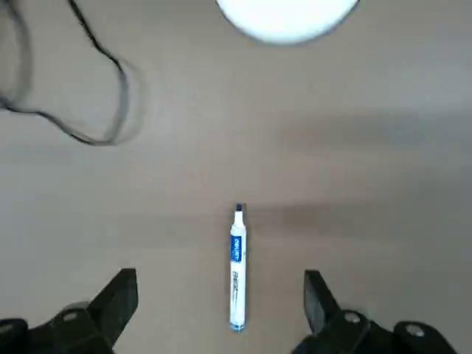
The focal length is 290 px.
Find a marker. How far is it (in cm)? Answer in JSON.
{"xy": [236, 269], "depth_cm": 29.8}
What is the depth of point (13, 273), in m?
0.355
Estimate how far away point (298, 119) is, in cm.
27.6
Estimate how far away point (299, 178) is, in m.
0.287
